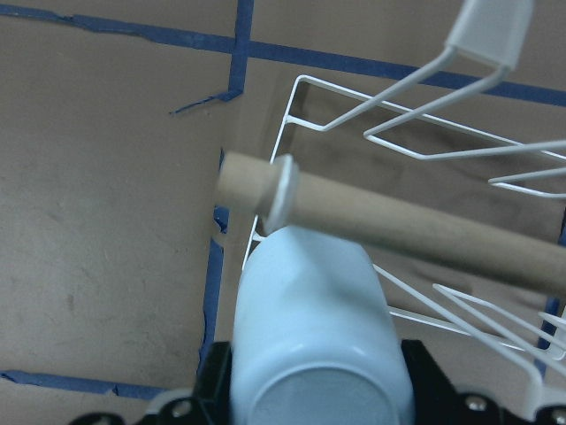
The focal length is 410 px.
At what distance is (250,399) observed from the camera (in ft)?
0.383

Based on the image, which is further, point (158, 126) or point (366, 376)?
point (158, 126)

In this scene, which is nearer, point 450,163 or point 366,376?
point 366,376

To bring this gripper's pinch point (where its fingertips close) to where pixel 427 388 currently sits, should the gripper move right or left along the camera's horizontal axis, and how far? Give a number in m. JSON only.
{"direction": "right", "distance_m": 0.030}

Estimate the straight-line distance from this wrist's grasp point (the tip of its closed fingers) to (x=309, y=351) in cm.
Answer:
5.0

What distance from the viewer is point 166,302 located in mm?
277

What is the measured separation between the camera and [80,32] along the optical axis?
0.257 m

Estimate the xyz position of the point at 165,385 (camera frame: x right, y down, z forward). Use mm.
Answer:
(-85, 122, 283)

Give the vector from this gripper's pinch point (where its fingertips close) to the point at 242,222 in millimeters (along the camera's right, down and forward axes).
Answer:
(-41, -52, 113)

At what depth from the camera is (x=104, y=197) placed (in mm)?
268

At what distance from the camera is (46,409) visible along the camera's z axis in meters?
0.282

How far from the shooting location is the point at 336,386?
114mm

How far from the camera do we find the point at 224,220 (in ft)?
0.893

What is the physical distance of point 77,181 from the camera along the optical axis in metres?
0.267

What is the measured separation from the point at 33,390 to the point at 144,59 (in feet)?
0.776

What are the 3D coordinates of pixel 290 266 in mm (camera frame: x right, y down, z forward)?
(1, 20, 148)

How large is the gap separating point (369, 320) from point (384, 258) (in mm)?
155

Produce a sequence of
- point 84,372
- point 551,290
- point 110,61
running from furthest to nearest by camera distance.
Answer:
point 84,372 → point 110,61 → point 551,290

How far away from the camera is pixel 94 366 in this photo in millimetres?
280

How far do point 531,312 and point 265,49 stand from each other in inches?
10.02

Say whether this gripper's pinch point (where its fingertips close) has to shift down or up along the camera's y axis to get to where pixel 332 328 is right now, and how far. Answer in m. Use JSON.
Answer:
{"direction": "up", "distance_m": 0.025}

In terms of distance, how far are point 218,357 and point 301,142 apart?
161mm

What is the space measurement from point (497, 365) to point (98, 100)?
0.326 m

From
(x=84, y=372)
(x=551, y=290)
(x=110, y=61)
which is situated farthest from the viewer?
(x=84, y=372)

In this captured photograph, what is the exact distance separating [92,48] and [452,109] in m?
0.235

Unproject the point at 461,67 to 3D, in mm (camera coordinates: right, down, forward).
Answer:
(113, -93, 266)
